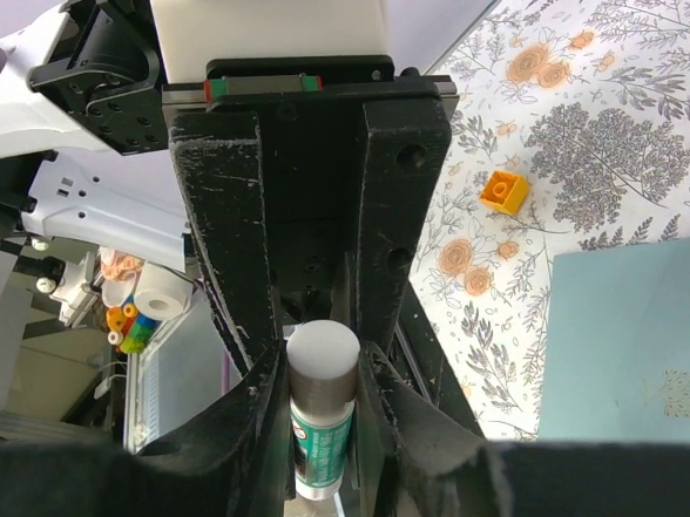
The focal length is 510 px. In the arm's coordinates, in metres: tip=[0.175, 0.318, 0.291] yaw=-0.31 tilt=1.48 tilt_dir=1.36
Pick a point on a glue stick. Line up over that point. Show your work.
Glue stick: at (323, 345)
Going straight down, the gripper lands at: (653, 483)
Gap right in the image ≈ 0.010 m, after correcting for the viewing angle (in raw pixels, the point is left of the landing spot)
Gap up in the image ≈ -0.006 m, after correcting for the viewing angle (in raw pixels, the point is above the landing spot)
Image right, in the arm's axes = (cos(yaw), sin(yaw)) = (cos(-0.31), sin(-0.31)) = (0.952, -0.305)
Image up, in the arm's axes = (-sin(yaw), cos(yaw)) = (0.305, 0.952)
Move = gap right × image right + gap up × image up = 0.010 × (0.952, -0.305) + (-0.006) × (0.305, 0.952) = (0.008, -0.009) m
New position = tip + move = (0.175, 0.318) + (0.008, -0.009) = (0.183, 0.309) m
Length of the move = √(0.008² + (-0.009)²) = 0.012 m
Lined up before the move (within 0.02 m)? 0.012 < 0.02, so yes
